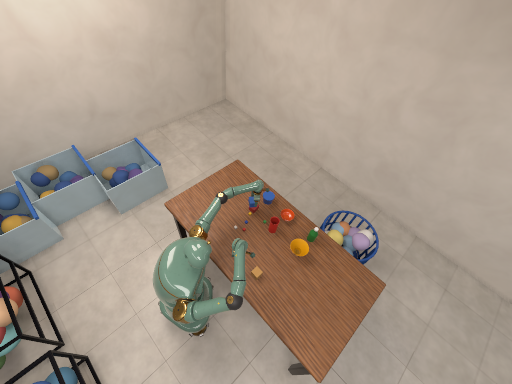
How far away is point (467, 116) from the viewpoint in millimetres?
2080

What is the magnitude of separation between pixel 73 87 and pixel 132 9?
1068 mm

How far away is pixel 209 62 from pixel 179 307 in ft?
11.724

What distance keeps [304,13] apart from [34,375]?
13.528ft

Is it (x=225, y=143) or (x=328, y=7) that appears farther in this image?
(x=225, y=143)

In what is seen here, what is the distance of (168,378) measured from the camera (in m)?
2.003

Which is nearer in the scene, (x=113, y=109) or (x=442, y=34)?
(x=442, y=34)

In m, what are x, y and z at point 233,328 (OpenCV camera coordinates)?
(-0.208, 1.261, 2.262)

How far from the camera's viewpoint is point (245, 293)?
5.620 ft

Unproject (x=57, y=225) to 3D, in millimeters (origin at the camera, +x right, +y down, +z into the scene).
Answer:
(-2186, 369, 2696)

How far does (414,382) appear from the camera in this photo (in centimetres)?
214.0

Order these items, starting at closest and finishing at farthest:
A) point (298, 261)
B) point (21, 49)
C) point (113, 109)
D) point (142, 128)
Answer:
point (298, 261) < point (21, 49) < point (113, 109) < point (142, 128)

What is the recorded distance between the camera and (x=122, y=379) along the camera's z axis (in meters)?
1.973

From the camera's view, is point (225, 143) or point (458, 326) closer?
point (458, 326)

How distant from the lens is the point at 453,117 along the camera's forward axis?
84.82 inches

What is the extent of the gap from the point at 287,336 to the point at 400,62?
2.471 metres

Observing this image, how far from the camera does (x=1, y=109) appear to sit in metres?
2.404

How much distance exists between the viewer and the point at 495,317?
2.541m

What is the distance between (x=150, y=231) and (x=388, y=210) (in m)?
2.939

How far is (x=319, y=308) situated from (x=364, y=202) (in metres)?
2.019

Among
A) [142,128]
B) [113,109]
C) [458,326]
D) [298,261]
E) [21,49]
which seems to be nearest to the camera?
[298,261]

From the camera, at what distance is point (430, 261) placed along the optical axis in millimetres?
2862

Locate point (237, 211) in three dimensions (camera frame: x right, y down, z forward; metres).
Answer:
(-0.160, 0.168, 2.115)
